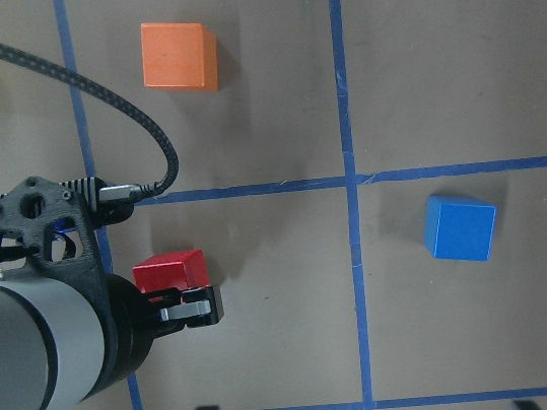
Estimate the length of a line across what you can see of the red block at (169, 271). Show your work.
True span ≈ 6.2 cm
Endpoints: (135, 277), (205, 266)
Span in the image = √((205 − 135)² + (277 − 266)²) = 71 px
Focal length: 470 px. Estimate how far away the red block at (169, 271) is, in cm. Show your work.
Distance from the camera = focal length × true span / span in the image = 470 × 6.2 / 71 = 41.0 cm
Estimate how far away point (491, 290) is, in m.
0.468
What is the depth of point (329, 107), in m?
0.430
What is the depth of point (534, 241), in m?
0.456
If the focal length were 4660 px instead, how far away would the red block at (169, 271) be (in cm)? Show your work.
Distance from the camera = focal length × true span / span in the image = 4660 × 6.2 / 71 = 406.9 cm
